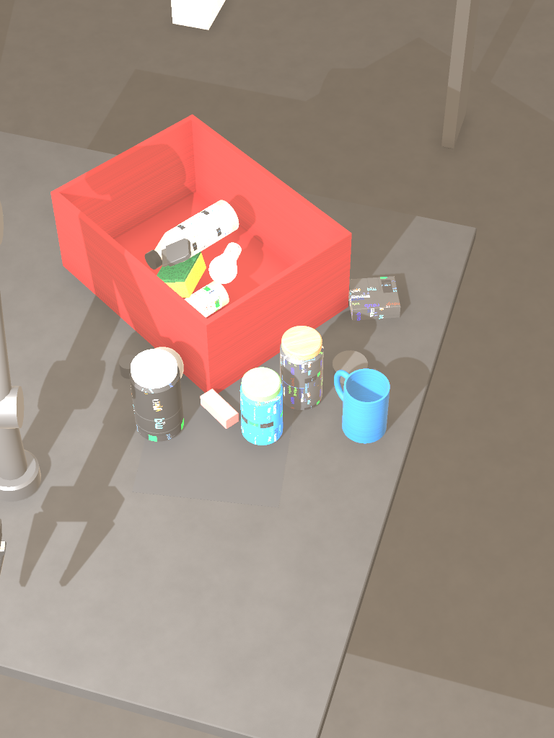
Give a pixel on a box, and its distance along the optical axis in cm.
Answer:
(374, 298), 234.4 cm

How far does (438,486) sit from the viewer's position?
312.1cm

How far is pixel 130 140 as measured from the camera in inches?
153.65

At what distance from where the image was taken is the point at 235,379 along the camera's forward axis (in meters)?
2.257

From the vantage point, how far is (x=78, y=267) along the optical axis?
7.832 feet

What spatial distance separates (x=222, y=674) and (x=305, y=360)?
0.493 meters

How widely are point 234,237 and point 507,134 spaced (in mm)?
1657

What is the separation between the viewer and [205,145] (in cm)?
243.8

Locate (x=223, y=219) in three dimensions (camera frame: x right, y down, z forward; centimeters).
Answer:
(-8.9, -24.8, 234.0)

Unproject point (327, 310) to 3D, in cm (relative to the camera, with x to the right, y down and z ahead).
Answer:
(8.3, -9.6, 232.9)

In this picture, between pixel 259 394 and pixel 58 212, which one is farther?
pixel 58 212

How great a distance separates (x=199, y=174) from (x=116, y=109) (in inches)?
61.54

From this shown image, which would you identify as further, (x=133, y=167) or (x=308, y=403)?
(x=133, y=167)

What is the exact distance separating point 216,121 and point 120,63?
0.397 meters

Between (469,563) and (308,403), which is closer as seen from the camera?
(308,403)

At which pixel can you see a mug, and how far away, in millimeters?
(363, 403), 2107 millimeters

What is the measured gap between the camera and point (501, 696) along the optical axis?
2.783 meters

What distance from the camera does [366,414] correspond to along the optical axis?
2.124 metres

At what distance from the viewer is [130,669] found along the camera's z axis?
6.311ft
